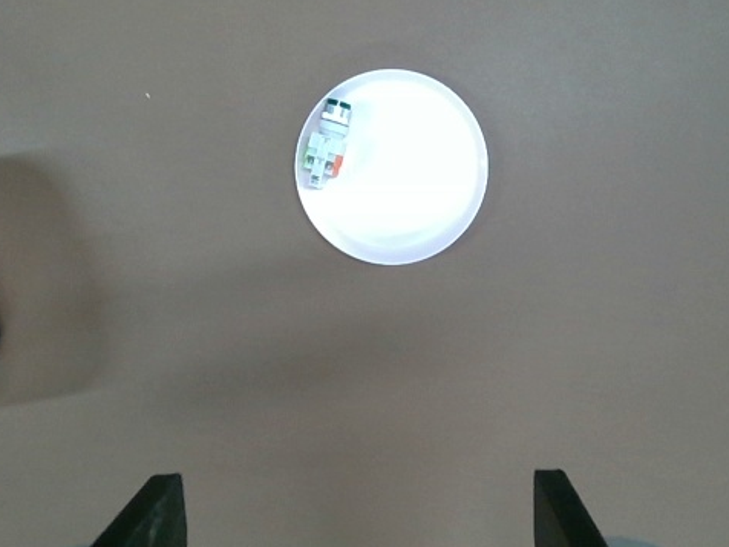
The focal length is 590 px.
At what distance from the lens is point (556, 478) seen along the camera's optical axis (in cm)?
13.8

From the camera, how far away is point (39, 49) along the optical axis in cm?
59.5

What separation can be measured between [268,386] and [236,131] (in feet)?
0.870

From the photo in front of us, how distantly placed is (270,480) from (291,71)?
43.0 centimetres

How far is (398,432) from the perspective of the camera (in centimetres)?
63.0

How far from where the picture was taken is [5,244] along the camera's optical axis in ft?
2.081

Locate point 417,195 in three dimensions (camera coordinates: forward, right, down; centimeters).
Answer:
(58.1, 5.2, -7.7)

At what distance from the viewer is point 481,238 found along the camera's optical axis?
585 millimetres

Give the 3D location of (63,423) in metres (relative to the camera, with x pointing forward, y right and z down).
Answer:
(0.666, -0.329, 0.164)

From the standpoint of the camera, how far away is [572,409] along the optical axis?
60.8cm

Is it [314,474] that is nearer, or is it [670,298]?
[670,298]

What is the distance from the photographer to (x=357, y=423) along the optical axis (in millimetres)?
632

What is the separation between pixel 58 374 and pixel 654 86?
26.69 inches

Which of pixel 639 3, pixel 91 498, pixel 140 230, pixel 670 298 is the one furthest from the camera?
pixel 91 498

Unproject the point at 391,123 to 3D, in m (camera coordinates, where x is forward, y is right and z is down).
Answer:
(0.572, 0.026, -0.145)

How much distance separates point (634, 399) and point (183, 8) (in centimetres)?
59.6

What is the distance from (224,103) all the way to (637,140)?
15.88 inches

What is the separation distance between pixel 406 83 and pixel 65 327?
1.435 ft

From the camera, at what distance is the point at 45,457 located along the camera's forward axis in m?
0.675

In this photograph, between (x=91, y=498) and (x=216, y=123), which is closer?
(x=216, y=123)

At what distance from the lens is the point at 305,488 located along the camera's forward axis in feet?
2.137

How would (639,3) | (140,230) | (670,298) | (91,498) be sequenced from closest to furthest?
(639,3)
(670,298)
(140,230)
(91,498)

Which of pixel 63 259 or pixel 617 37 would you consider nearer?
pixel 617 37
